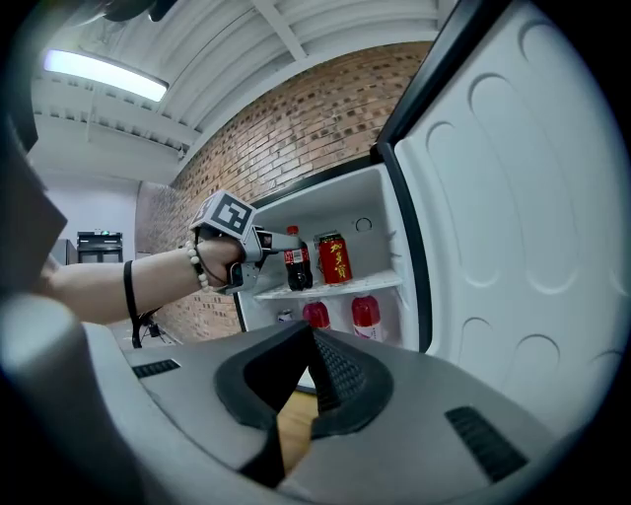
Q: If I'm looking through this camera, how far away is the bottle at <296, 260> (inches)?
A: ~13.5 inches
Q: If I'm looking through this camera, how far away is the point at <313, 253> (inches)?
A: ~18.9 inches
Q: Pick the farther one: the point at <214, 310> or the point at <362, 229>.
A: the point at <214, 310>
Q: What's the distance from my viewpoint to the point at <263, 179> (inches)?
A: ~31.6 inches
